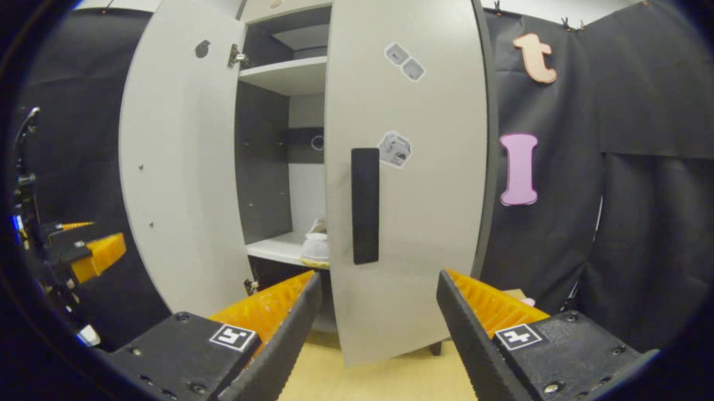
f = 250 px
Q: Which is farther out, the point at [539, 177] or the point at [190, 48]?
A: The point at [539, 177] is further away.
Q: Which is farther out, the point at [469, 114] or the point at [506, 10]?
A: The point at [506, 10] is further away.
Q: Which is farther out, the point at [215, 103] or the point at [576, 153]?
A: The point at [576, 153] is further away.
